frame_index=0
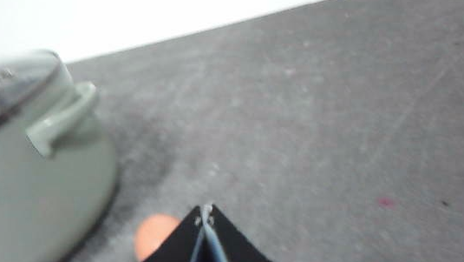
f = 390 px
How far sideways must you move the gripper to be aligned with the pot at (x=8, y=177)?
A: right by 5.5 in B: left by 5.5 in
B

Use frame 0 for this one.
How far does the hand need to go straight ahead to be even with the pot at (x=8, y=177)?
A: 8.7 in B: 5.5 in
B

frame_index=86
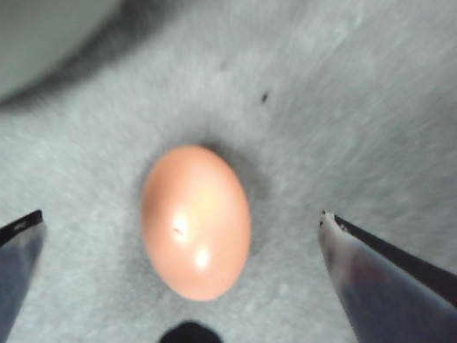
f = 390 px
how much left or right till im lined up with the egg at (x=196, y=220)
right by 0.2 in

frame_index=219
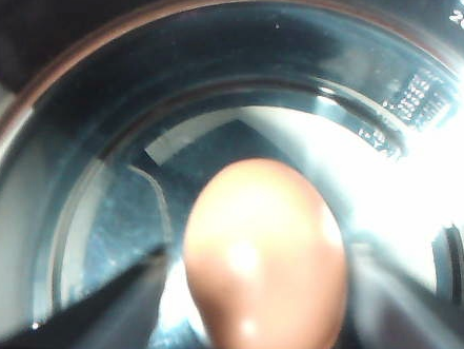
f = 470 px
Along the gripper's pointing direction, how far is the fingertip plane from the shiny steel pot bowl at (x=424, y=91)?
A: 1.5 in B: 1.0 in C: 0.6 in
A

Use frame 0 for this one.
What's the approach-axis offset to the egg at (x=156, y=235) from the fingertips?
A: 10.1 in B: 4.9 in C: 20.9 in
B

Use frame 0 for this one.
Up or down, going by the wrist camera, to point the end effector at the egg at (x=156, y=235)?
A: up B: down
B

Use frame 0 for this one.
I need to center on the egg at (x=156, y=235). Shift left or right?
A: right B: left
B

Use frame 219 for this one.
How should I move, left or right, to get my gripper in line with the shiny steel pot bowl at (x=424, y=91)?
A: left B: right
B

